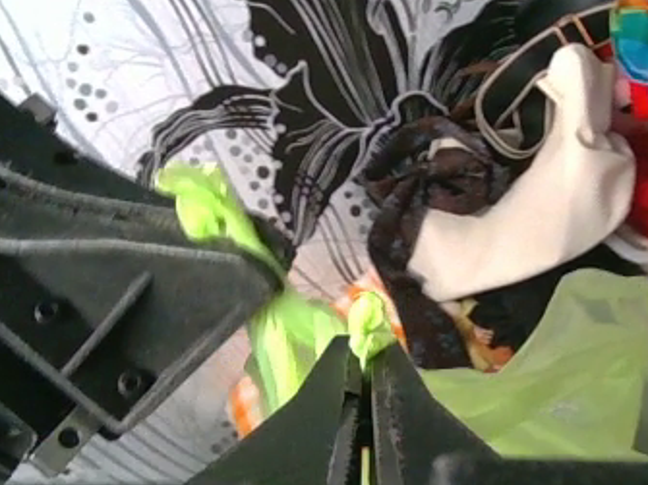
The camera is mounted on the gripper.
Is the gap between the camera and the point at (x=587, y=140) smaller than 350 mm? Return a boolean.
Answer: false
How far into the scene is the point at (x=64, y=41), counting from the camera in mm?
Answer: 719
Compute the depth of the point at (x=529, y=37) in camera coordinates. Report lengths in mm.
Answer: 801
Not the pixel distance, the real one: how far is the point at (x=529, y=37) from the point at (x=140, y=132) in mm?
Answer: 422
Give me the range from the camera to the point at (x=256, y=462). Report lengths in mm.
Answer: 85
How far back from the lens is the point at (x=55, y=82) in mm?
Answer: 729
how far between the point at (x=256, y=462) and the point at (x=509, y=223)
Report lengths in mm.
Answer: 714
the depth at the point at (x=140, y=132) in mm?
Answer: 779
